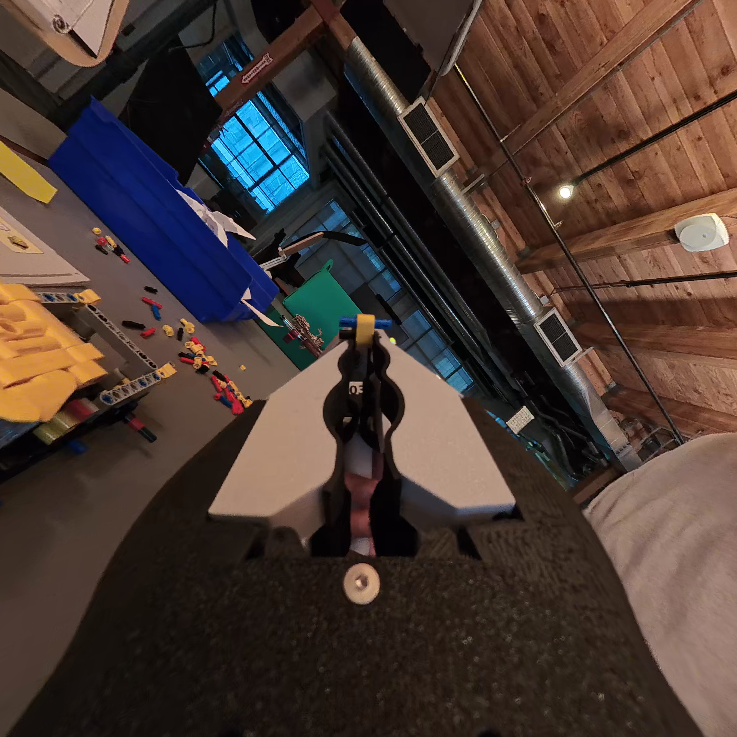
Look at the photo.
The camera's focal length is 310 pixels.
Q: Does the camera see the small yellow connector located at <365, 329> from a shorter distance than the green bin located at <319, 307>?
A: yep
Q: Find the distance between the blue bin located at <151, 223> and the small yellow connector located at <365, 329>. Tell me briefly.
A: 43 centimetres
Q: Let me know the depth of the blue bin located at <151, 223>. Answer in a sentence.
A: It's about 41 centimetres away.
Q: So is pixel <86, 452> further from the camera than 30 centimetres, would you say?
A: nope
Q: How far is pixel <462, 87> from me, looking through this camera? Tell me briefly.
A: Around 328 centimetres.
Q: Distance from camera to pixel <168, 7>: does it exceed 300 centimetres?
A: yep
